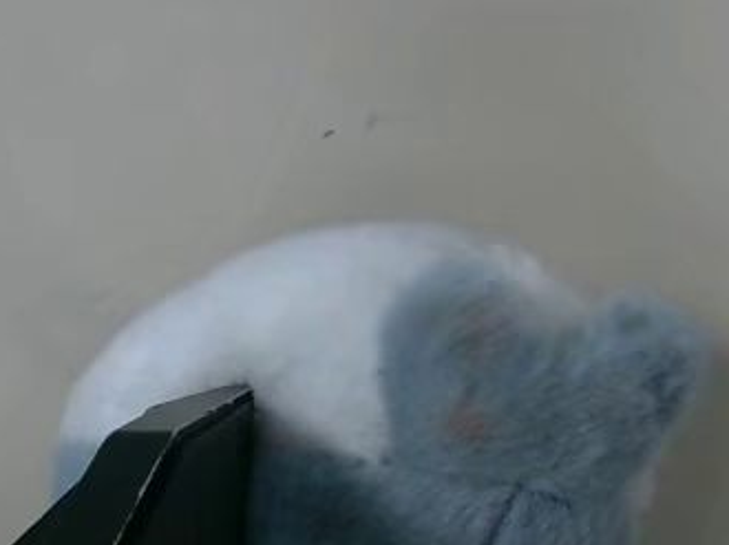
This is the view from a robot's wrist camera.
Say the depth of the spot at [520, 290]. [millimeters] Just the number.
92
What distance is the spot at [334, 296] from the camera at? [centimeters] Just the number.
9.4
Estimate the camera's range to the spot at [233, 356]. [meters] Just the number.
0.096
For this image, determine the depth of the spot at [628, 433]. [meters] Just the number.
0.091
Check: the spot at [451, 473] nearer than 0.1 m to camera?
yes
